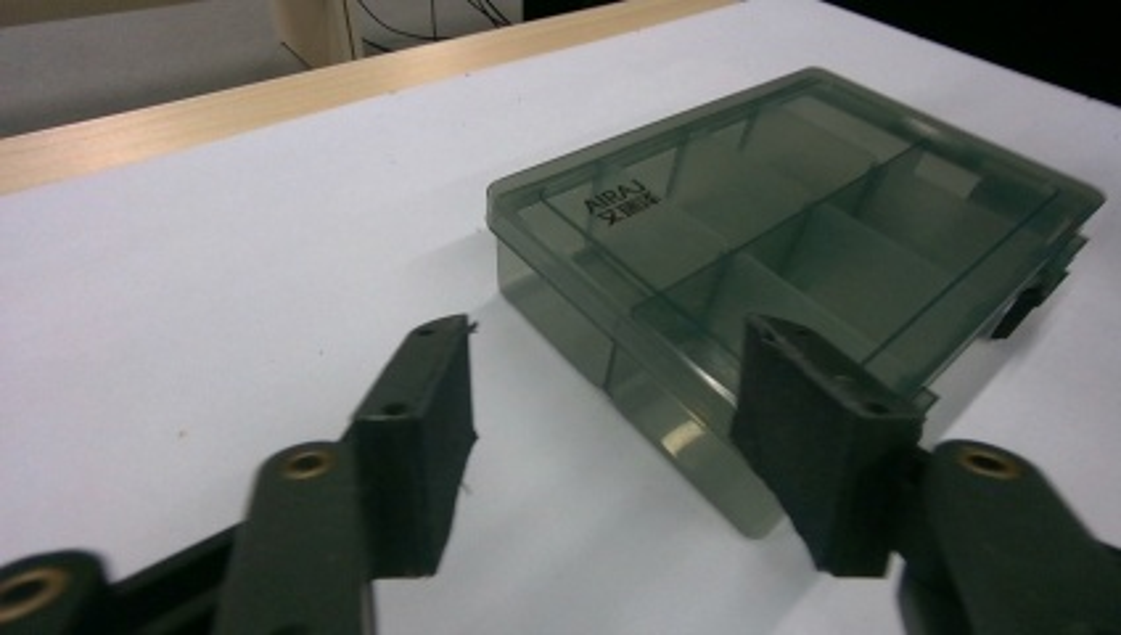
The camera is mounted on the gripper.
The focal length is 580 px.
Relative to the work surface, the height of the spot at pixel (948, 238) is 3.0 cm.
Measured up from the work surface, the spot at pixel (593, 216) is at 4.1 cm.
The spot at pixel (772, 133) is 3.3 cm above the work surface.
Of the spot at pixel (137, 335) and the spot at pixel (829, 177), the spot at pixel (829, 177) is higher.
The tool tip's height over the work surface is 6.8 cm.
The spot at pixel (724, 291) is 3.0 cm above the work surface.
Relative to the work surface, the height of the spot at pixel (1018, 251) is 4.5 cm.
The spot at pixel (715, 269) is 3.8 cm above the work surface.
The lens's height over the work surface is 15.5 cm.
